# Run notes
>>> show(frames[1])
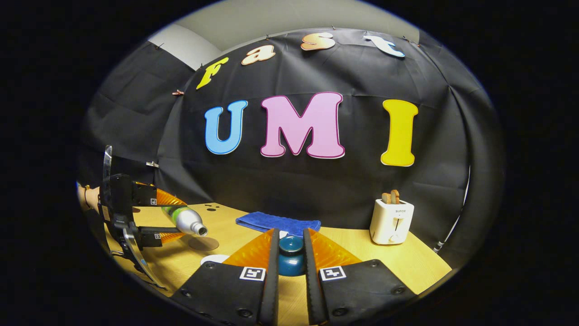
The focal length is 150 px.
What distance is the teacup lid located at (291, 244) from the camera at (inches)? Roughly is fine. 4
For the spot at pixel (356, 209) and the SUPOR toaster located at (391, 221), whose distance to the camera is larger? spot at pixel (356, 209)
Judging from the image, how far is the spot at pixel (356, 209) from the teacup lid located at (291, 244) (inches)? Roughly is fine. 22
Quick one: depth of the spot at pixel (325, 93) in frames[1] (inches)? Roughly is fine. 22
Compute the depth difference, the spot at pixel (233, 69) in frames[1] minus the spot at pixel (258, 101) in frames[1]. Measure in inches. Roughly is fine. 5
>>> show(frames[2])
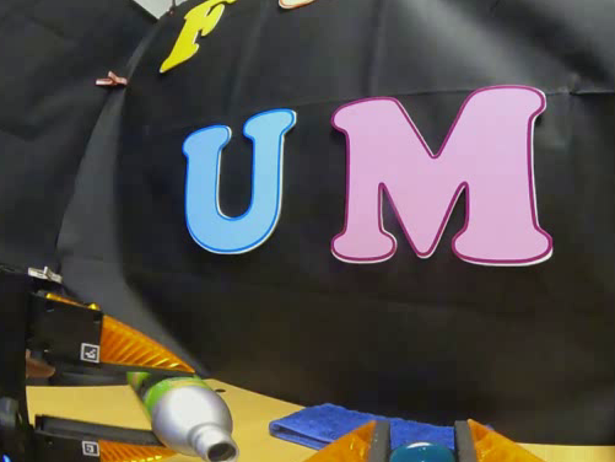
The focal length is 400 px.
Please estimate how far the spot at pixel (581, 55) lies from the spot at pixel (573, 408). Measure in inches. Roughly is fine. 26
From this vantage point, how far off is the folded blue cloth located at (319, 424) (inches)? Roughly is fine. 25
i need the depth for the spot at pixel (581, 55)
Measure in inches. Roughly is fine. 18
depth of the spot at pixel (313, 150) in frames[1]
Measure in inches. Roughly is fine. 23
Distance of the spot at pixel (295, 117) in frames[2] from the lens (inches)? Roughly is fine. 32
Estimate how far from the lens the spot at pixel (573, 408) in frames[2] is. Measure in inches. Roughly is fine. 18
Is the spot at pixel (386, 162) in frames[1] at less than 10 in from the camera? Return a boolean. false
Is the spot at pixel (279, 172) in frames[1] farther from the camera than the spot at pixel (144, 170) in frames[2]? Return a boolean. false
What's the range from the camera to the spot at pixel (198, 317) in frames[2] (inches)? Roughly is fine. 38
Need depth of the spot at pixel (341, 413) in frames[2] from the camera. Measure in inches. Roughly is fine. 27
